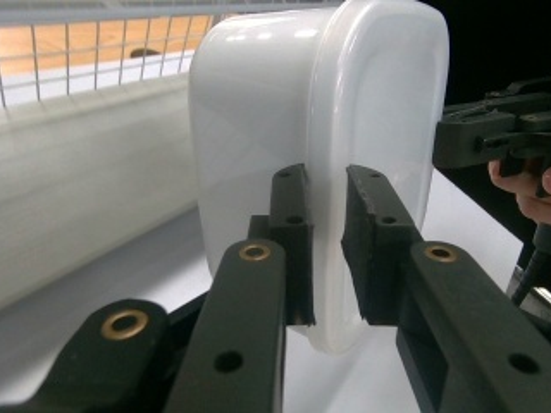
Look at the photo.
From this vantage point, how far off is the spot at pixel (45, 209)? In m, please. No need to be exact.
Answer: I'd estimate 0.28 meters.
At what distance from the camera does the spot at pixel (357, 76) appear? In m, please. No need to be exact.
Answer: Looks like 0.12 meters.
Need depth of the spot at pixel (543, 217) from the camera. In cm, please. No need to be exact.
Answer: The camera is 24 centimeters from the spot at pixel (543, 217).
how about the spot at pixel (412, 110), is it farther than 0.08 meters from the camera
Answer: yep
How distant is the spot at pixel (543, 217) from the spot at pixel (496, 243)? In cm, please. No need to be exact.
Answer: Around 29 centimeters, point to point.
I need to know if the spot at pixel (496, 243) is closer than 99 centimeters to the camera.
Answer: yep
